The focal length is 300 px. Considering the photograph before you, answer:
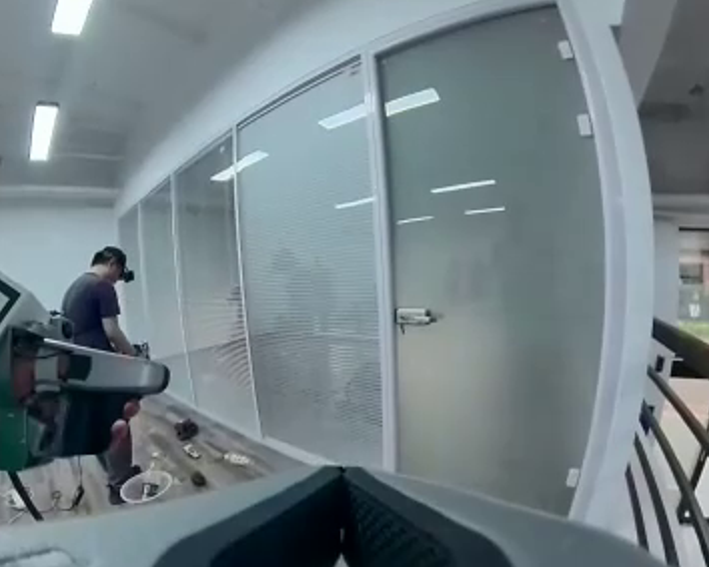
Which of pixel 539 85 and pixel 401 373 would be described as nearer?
pixel 539 85

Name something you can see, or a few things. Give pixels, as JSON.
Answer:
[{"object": "glass door", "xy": [485, 265]}]

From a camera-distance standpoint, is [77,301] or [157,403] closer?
[77,301]

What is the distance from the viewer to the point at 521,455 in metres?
1.09

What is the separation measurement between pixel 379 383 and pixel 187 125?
9.033 ft

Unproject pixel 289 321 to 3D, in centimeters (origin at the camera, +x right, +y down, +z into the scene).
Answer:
(-39.6, 22.9, 179.6)

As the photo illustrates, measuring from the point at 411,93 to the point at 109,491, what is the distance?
279.0cm

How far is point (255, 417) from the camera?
2.09m

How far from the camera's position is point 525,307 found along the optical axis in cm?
109.4

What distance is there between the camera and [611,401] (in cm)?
86.8

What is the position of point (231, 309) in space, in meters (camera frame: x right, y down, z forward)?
(-0.917, 0.185, 2.142)

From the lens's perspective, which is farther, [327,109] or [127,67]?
[127,67]

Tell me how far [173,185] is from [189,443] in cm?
235.1

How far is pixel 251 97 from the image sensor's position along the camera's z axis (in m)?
1.89

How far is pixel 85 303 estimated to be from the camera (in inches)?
54.21

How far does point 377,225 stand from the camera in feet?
4.62

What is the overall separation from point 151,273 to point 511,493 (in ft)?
12.49

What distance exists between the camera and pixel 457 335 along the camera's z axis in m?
1.26
